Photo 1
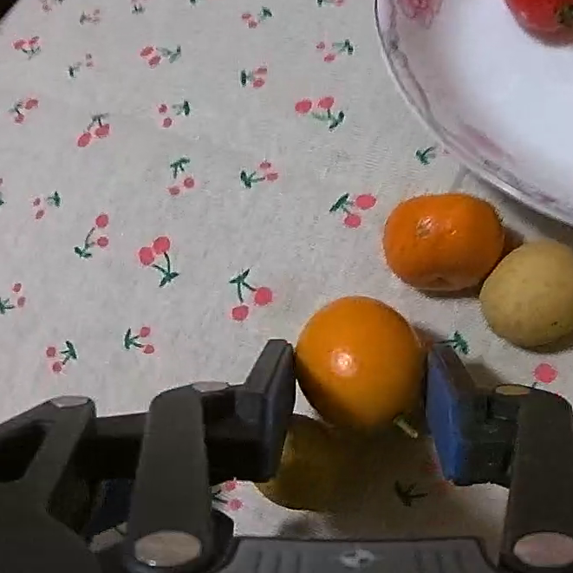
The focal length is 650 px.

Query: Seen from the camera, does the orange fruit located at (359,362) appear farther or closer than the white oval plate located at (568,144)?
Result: closer
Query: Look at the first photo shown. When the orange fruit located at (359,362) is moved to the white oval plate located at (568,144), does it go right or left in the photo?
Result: right
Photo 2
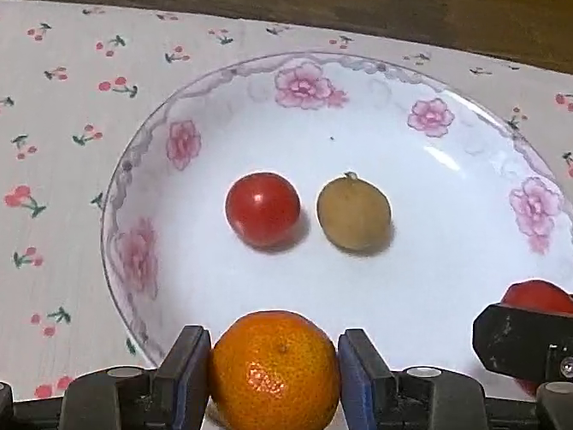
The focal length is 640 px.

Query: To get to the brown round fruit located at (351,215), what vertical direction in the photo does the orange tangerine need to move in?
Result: up
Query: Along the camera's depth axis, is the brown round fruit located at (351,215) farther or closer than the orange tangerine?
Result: farther
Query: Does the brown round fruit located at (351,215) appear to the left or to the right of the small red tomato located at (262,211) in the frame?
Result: right
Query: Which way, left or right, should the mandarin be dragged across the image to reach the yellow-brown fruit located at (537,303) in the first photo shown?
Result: right
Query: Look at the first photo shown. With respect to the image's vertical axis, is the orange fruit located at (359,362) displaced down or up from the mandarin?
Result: down
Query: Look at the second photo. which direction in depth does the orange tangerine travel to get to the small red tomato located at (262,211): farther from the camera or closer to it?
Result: farther
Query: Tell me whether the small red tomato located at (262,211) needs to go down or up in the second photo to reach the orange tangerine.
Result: down
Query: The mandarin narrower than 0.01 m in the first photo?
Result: no
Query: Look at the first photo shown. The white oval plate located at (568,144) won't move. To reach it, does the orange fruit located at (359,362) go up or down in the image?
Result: up
